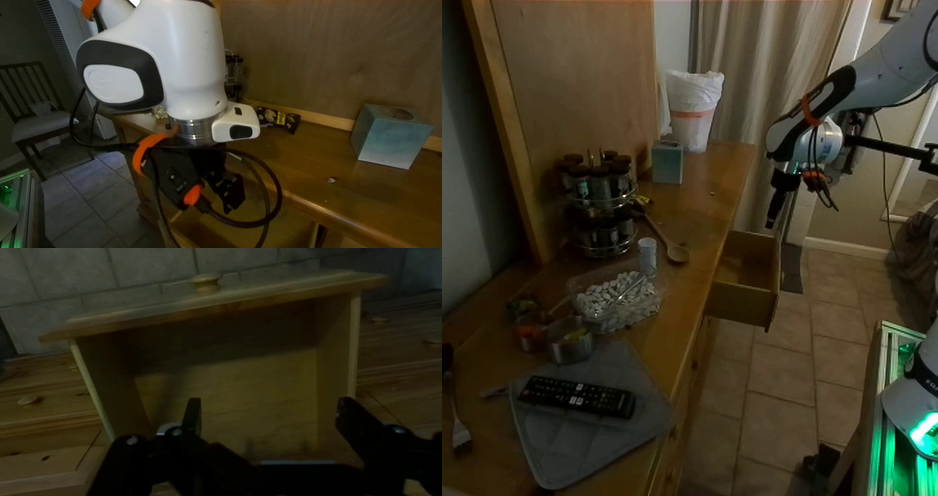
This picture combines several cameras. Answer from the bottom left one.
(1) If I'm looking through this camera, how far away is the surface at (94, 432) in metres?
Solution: 0.492 m
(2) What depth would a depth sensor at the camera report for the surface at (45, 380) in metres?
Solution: 0.785 m
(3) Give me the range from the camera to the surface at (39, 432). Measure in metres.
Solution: 0.519 m
